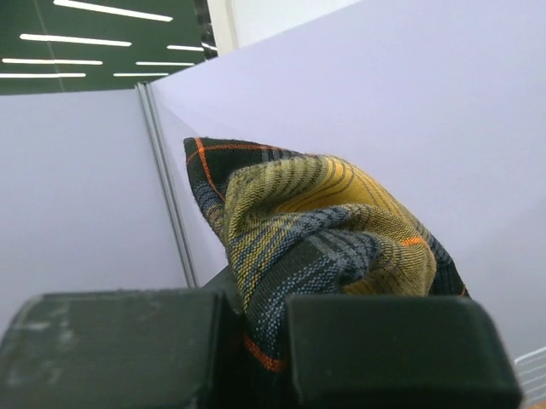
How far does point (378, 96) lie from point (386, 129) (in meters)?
0.056

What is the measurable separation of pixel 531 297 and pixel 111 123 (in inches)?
38.14

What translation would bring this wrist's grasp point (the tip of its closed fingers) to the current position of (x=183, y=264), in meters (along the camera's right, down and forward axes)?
(-0.280, 0.171, 0.894)

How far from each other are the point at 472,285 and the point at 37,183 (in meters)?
0.920

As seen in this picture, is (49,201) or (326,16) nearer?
(326,16)

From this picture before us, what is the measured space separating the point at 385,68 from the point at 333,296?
584 millimetres

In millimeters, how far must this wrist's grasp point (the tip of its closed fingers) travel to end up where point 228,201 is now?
58

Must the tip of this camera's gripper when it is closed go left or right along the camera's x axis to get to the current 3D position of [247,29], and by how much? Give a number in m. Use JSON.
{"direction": "left", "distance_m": 0.059}

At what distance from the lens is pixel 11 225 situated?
73.4 cm

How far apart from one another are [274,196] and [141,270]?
37.62 inches

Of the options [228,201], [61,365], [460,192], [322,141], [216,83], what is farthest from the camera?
[216,83]

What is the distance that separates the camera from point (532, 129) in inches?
17.33

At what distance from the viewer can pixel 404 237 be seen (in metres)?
0.097

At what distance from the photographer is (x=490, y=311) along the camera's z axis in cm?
53.6

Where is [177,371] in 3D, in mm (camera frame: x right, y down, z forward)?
(-9, 15, 30)

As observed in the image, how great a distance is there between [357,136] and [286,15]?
32.3 cm

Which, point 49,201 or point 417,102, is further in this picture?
point 49,201

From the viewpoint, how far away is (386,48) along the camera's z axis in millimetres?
532

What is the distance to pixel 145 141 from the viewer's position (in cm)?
94.8

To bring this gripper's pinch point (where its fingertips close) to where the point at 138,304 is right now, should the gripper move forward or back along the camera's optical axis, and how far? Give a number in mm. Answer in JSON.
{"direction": "back", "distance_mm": 115}

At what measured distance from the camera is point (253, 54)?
0.691 m

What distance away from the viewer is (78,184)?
827 millimetres

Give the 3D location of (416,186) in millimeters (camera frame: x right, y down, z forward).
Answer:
(240, -30, 562)

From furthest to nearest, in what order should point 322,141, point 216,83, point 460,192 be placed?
point 216,83
point 322,141
point 460,192

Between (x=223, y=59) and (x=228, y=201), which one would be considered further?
(x=223, y=59)

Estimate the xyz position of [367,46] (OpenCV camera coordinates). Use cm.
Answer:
(15.4, -26.2, 55.0)

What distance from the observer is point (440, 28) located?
18.70 inches
